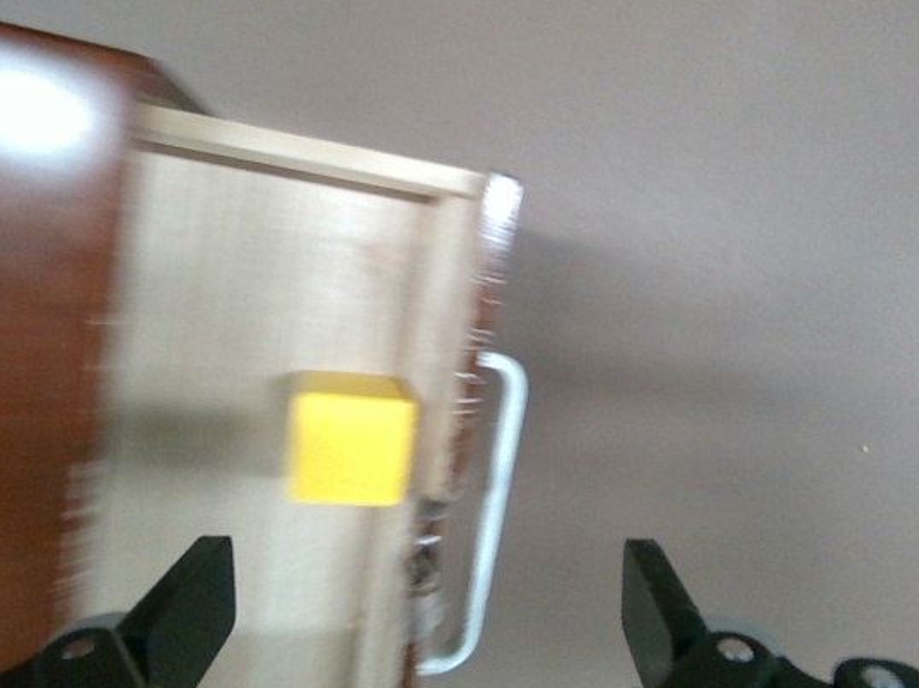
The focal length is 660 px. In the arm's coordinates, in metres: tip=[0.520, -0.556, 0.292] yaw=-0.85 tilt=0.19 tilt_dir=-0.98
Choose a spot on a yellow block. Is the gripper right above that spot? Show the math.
Yellow block: at (352, 420)
Spot straight below the gripper: (394, 448)
Offset right in the picture ≈ -0.016 m
Offset up in the picture ≈ 0.013 m
Picture right, in the arm's axes = (cos(yaw), sin(yaw)) = (cos(-0.85), sin(-0.85)) = (0.660, -0.751)
Picture up, in the arm's axes = (-sin(yaw), cos(yaw)) = (0.751, 0.660)
Move = offset right × picture right + offset up × picture up = -0.016 × (0.660, -0.751) + 0.013 × (0.751, 0.660) = (-0.001, 0.021) m
Target = tip + move = (0.520, -0.556) + (-0.001, 0.021) = (0.519, -0.535) m
Length of the move = √((-0.001)² + 0.021²) = 0.021 m
Lined up (within 0.02 m)? 0.021 ≥ 0.02, so no
